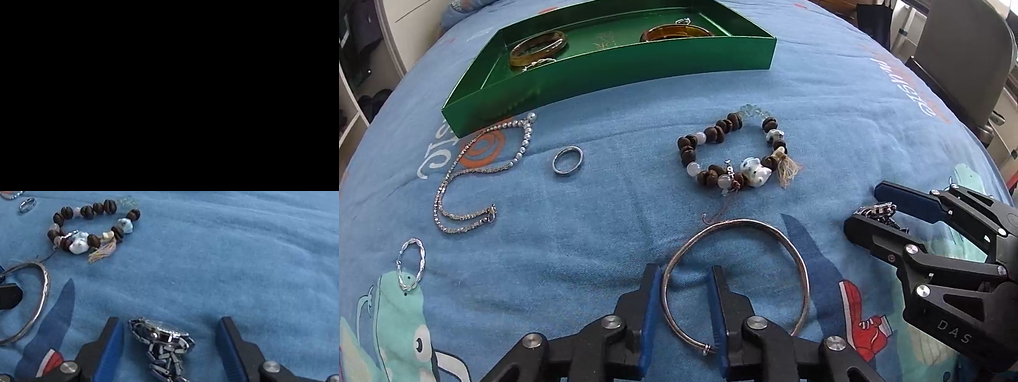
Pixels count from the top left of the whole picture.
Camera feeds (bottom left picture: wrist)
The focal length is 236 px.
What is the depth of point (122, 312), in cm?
12.7
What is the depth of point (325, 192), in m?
0.200
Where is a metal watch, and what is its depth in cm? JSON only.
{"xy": [166, 351], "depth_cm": 10.5}
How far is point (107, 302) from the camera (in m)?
0.131
